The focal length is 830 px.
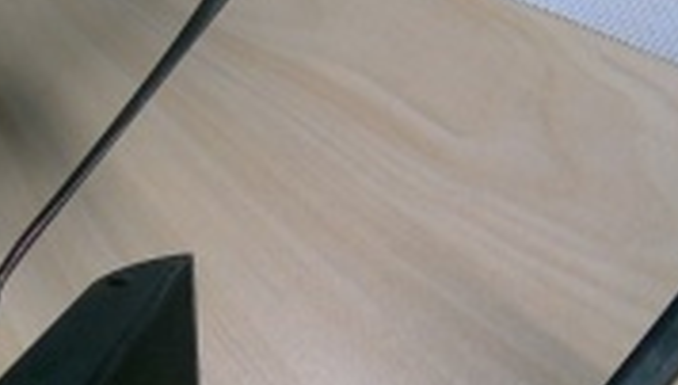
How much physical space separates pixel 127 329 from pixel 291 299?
115mm

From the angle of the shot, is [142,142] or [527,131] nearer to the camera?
[527,131]

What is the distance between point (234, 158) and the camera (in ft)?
0.763

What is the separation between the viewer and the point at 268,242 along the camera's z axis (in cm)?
20.9

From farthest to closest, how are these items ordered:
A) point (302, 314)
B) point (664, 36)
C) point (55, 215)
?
point (55, 215) → point (302, 314) → point (664, 36)

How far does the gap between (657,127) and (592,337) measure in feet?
0.146

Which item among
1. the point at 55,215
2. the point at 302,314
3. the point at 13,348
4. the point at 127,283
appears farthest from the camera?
the point at 55,215

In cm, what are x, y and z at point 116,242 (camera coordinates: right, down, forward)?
(-6.5, 1.5, 24.5)

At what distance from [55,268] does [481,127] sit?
0.144 metres

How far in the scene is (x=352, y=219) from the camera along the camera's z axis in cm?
19.6

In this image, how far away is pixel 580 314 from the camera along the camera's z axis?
0.151m

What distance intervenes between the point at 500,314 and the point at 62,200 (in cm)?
16.5

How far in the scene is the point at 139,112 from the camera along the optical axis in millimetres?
272

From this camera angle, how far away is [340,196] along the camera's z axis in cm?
20.2

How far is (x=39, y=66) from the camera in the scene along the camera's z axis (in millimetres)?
326

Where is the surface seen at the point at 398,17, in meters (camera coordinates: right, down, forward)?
(0.016, -0.046, 0.221)

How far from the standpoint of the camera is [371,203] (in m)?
0.195

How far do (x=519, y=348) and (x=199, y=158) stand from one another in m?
0.120

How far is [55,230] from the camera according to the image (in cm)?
26.7

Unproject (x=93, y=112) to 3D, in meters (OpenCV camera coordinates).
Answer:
(-0.083, -0.027, 0.287)

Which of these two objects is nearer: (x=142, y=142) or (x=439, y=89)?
(x=439, y=89)

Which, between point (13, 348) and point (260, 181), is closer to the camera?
point (260, 181)
